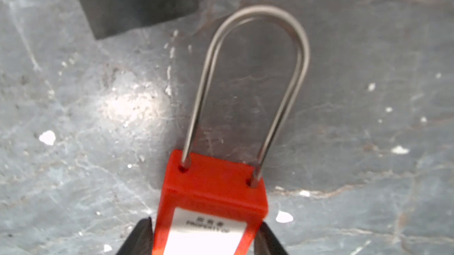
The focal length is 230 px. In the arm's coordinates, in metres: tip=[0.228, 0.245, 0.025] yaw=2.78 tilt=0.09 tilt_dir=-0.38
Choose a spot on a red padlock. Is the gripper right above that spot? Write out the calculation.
Red padlock: at (214, 204)
Going straight down, the gripper lands at: (200, 231)
Gap right in the picture ≈ 0.005 m
Gap up in the picture ≈ 0.019 m
Picture right, in the arm's axes = (cos(yaw), sin(yaw)) = (cos(2.78), sin(2.78)) = (-0.935, 0.354)
Picture up, in the arm's axes = (-sin(yaw), cos(yaw)) = (-0.354, -0.935)
Move = gap right × picture right + gap up × picture up = 0.005 × (-0.935, 0.354) + 0.019 × (-0.354, -0.935) = (-0.011, -0.016) m
Target = tip + move = (0.228, 0.245) + (-0.011, -0.016) = (0.217, 0.229) m
Length of the move = √((-0.011)² + (-0.016)²) = 0.019 m
Lined up (within 0.02 m)? 0.019 < 0.02, so yes
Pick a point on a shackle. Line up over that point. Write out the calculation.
Shackle: at (269, 13)
Going straight down, the gripper lands at: (200, 231)
Gap right in the picture ≈ 0.020 m
Gap up in the picture ≈ 0.076 m
Picture right, in the arm's axes = (cos(yaw), sin(yaw)) = (cos(2.78), sin(2.78)) = (-0.935, 0.354)
Picture up, in the arm's axes = (-sin(yaw), cos(yaw)) = (-0.354, -0.935)
Move = gap right × picture right + gap up × picture up = 0.020 × (-0.935, 0.354) + 0.076 × (-0.354, -0.935) = (-0.046, -0.064) m
Target = tip + move = (0.228, 0.245) + (-0.046, -0.064) = (0.182, 0.181) m
Length of the move = √((-0.046)² + (-0.064)²) = 0.079 m
Already lined up (within 0.02 m)? 0.079 ≥ 0.02, so no
